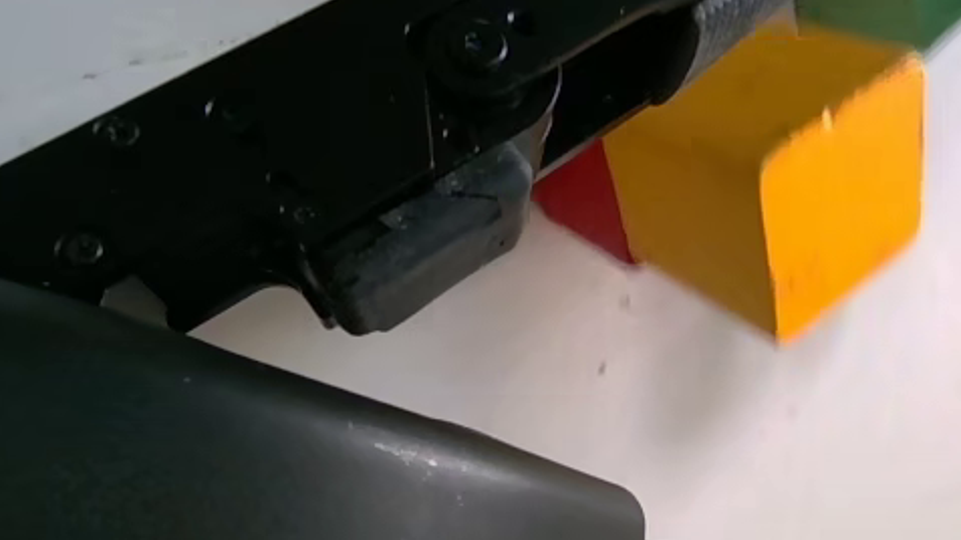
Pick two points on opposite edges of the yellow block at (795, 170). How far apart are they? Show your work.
Real size ≈ 6.4 cm
Edges: (659, 265), (924, 81)
Size in the image = √((924 − 659)² + (265 − 81)²) = 323 px
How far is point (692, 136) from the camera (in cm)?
14.6
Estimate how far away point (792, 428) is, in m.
0.361
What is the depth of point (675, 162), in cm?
15.2
